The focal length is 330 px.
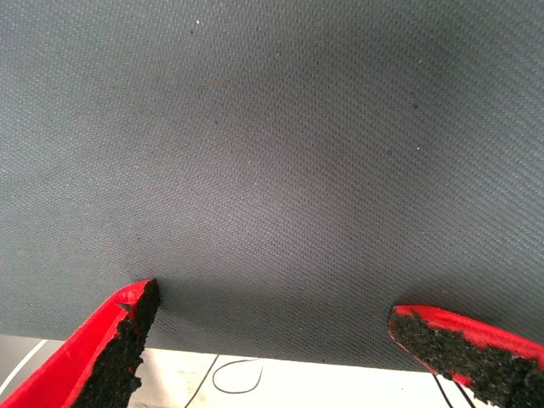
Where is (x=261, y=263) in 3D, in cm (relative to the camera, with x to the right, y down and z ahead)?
(-0.5, 1.7, 10.0)

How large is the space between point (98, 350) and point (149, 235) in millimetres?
41

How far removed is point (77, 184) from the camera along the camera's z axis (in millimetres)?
101

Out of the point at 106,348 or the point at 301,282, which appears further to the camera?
the point at 301,282

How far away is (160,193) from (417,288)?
0.266 ft

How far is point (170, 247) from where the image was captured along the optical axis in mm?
102

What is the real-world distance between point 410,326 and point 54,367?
7.8 cm

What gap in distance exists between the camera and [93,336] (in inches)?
2.75

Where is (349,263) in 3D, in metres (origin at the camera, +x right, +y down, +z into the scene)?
(0.021, 0.016, 0.097)

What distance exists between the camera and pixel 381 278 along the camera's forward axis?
9.7 centimetres

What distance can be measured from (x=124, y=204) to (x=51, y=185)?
0.025 meters

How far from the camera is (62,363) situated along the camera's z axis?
6.2 cm

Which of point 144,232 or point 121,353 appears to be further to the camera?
point 144,232

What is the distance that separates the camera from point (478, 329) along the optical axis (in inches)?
2.87

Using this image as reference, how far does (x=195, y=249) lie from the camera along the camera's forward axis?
10.2cm

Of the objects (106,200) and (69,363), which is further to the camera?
(106,200)

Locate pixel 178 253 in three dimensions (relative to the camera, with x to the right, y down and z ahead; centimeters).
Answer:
(-3.1, 1.4, 10.3)

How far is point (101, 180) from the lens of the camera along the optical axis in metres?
0.099

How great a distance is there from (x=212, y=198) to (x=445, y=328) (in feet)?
0.226

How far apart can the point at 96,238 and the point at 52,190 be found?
0.065 ft

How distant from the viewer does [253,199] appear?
9.6cm
